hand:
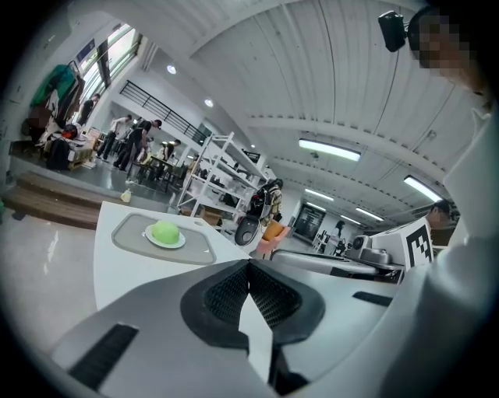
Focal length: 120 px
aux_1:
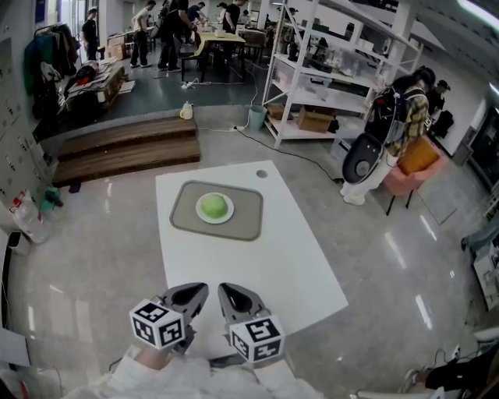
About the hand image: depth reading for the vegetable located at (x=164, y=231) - 1ft
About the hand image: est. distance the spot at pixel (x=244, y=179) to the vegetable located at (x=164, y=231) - 8ft
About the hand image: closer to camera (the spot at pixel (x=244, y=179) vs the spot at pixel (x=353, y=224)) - the spot at pixel (x=244, y=179)
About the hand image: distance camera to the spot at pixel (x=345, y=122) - 5ft
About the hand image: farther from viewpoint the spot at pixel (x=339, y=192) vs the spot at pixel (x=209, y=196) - the spot at pixel (x=339, y=192)
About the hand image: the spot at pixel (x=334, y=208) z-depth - 16ft
